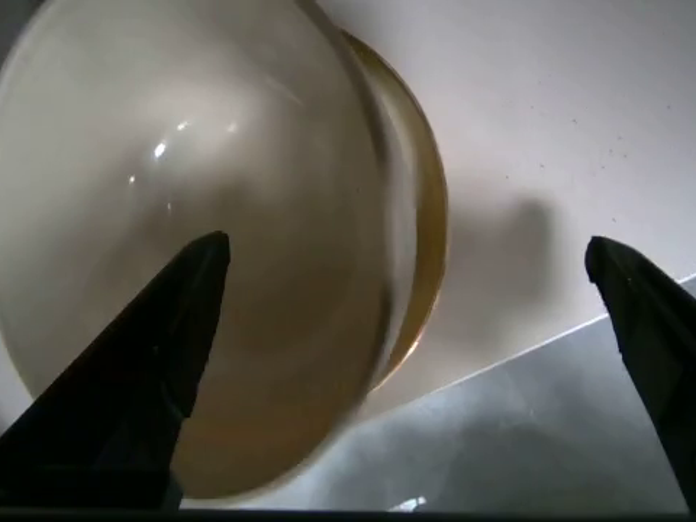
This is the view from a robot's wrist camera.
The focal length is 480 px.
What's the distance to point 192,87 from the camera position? about 0.151 meters
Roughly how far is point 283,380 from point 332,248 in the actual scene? about 0.045 meters
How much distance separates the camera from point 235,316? about 0.166 meters
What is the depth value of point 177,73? about 0.147 meters
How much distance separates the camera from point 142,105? about 0.153 meters
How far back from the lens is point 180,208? about 0.168 meters
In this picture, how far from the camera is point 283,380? about 0.156 meters
